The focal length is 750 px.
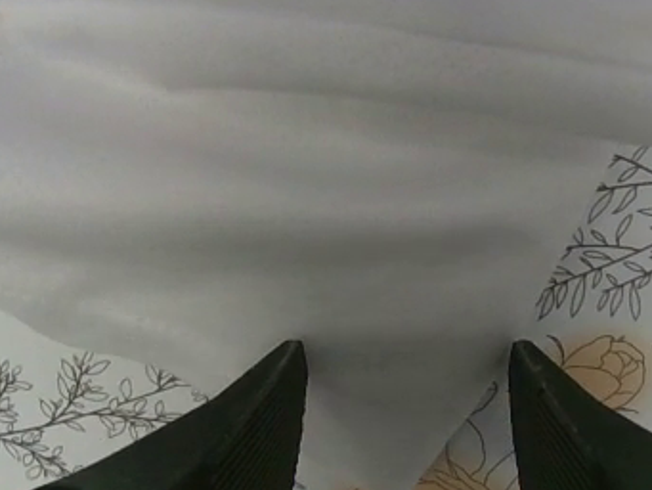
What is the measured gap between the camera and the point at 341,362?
0.518 ft

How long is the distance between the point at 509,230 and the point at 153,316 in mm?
77

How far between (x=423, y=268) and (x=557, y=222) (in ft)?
0.090

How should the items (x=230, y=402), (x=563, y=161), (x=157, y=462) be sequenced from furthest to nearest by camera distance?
(x=563, y=161) → (x=230, y=402) → (x=157, y=462)

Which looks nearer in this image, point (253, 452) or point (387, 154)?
point (253, 452)

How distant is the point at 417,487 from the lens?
0.535 ft

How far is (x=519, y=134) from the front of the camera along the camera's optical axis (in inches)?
5.33

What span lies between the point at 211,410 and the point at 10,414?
0.095 metres

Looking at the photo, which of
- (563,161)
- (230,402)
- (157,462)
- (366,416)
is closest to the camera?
(157,462)

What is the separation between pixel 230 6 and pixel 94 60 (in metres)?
0.029

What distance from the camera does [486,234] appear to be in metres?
0.142

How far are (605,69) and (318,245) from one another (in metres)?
0.063

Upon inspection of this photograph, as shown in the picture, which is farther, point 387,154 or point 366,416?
point 366,416

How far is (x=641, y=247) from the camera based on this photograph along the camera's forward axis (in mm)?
137

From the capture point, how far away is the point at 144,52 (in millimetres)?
145

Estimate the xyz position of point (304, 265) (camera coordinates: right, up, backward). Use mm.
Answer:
(-4, -4, -152)

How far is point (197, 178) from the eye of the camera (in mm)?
149

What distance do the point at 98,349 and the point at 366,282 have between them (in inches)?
2.49

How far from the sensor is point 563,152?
0.444 ft

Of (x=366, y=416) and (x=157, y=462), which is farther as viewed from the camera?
(x=366, y=416)

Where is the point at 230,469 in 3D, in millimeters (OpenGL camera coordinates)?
(-11, -27, -92)

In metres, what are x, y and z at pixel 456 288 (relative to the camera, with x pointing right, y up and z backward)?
(0.026, -0.009, -0.148)

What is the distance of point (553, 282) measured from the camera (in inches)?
5.64
